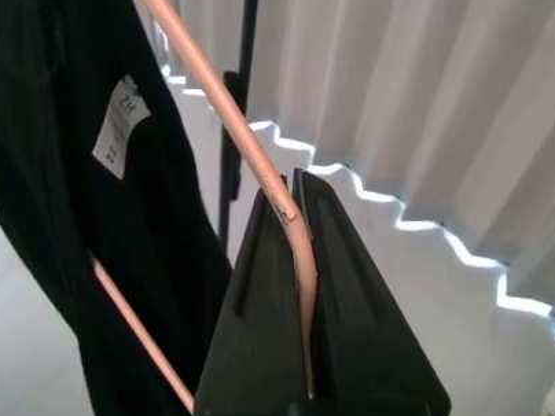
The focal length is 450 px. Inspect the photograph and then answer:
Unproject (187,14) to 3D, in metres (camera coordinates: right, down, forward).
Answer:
(-0.355, -0.763, 1.711)

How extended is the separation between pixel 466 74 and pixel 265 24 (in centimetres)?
71.5

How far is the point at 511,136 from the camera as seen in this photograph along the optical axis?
3.835 feet

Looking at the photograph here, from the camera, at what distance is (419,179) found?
4.733ft

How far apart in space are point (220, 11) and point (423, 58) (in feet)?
2.56

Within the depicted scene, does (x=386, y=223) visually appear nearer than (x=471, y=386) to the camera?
No

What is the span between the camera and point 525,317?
134.2cm

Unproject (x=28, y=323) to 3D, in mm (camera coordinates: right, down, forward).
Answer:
(-660, 305, 1143)

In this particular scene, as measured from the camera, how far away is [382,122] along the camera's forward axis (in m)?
1.45

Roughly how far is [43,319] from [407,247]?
1.11m

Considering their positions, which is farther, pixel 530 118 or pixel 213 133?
pixel 213 133

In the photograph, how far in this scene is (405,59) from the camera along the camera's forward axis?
49.38 inches

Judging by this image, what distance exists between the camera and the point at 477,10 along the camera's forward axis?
105.1 centimetres

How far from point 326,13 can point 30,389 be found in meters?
1.30

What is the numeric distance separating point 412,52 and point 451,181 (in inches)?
16.48

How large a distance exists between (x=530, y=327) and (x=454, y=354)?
0.26 meters

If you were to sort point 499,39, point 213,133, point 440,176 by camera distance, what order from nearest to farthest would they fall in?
point 499,39 → point 440,176 → point 213,133

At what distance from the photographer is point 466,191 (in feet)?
4.54

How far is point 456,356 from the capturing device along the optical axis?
4.099ft

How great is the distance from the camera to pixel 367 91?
147.0cm

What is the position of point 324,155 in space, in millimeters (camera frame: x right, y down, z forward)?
(177, -199, 1695)

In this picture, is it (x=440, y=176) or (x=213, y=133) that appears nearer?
(x=440, y=176)

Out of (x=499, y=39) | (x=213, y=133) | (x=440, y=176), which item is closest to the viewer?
(x=499, y=39)
